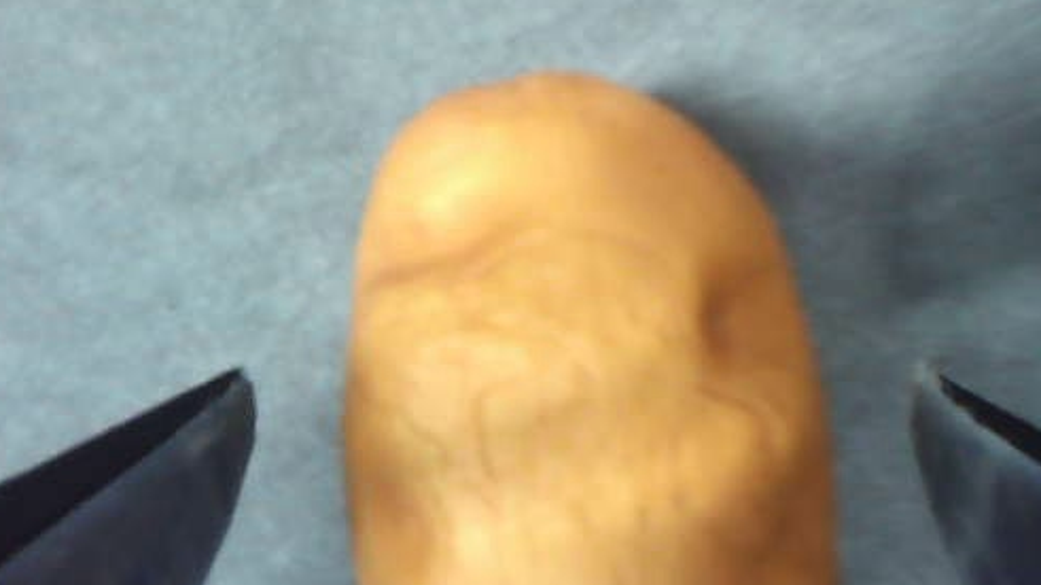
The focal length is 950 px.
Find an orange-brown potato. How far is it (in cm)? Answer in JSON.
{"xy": [584, 382], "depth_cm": 9.5}
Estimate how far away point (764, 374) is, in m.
0.102
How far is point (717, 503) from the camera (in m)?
0.093
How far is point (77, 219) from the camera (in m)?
0.154
